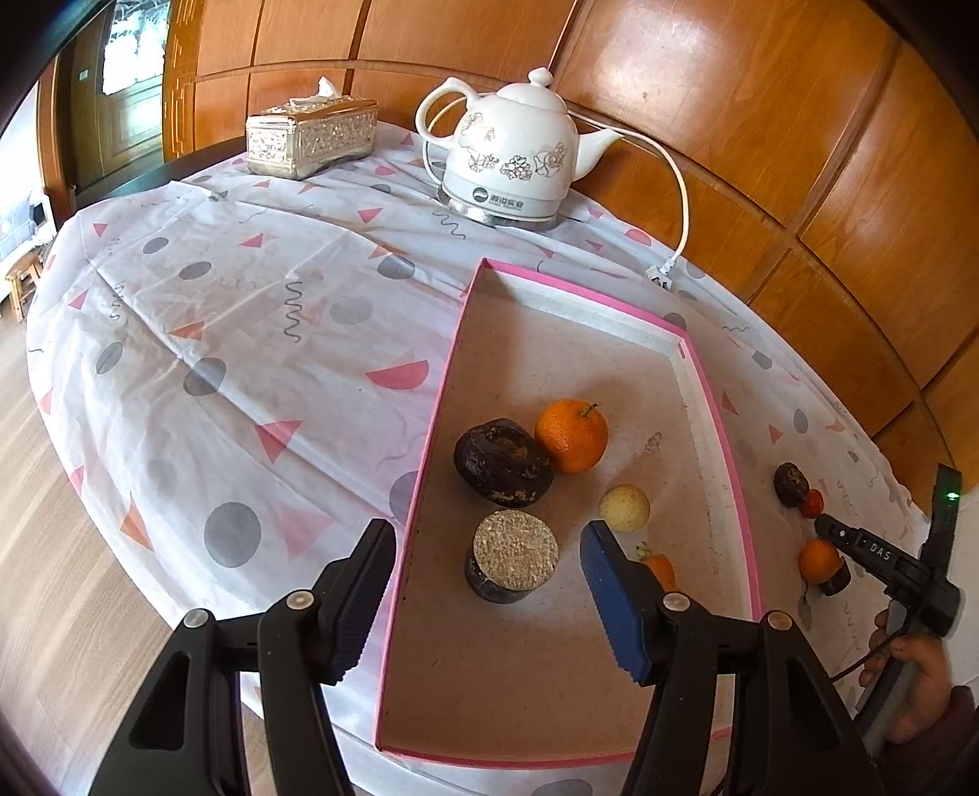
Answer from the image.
Which is the more distant of the dark brown fruit at pixel (x=497, y=457) and the white teapot?
Answer: the white teapot
Does a 3 centimetres opening suffice to grasp the dark brown fruit at pixel (x=497, y=457) across its width? (Y/N)
Answer: N
ok so the tissue box and the pink-rimmed tray, which one is further away from the camera in this shot
Answer: the tissue box
What depth would a depth sensor at the camera report for the orange at pixel (x=573, y=432)? Roughly is fine. Don't use digits.
Answer: eighteen centimetres
